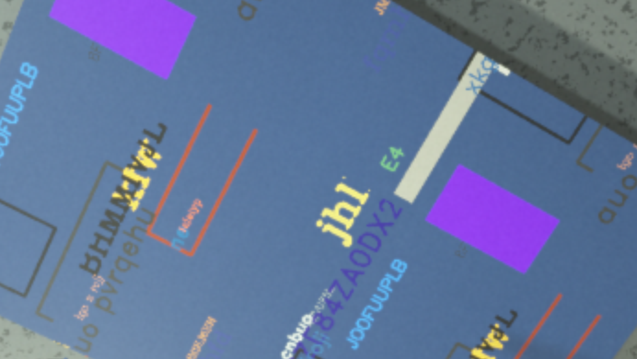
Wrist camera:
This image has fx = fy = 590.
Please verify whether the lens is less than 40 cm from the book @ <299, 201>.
Yes.
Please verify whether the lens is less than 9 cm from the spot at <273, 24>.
No.
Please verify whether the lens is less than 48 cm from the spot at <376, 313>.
Yes.
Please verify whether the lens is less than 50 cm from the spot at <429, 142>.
Yes.
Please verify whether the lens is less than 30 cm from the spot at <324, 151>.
Yes.
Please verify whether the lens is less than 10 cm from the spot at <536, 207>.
No.
